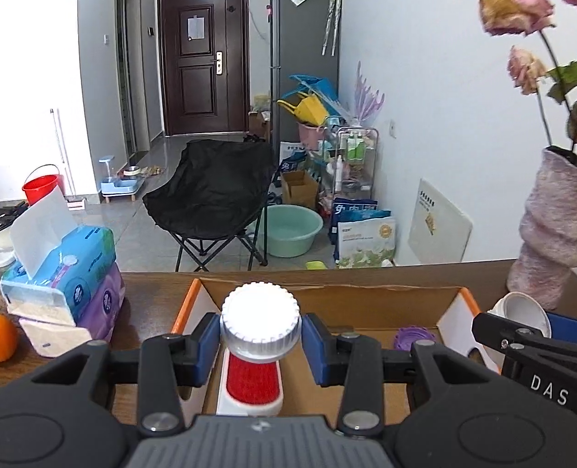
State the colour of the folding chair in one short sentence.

The folding chair is black.

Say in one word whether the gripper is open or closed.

Open

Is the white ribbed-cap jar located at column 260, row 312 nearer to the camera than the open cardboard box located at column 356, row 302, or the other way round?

The white ribbed-cap jar.

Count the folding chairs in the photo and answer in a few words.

One folding chair.

